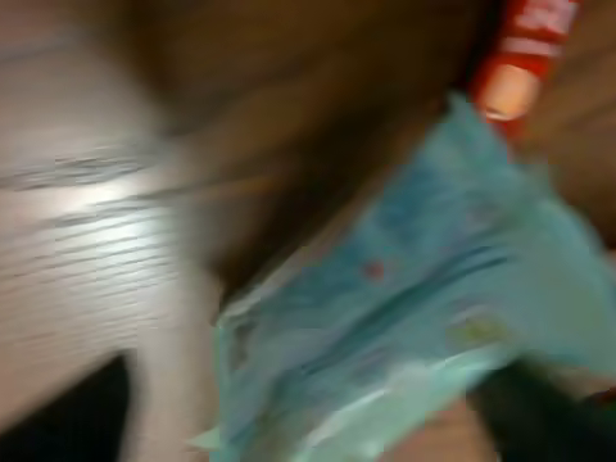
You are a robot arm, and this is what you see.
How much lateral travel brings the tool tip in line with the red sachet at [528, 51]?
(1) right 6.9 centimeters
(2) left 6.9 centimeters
1
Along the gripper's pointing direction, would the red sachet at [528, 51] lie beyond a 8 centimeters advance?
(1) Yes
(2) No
2
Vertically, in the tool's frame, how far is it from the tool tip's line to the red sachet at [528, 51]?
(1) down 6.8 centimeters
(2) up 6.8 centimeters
2
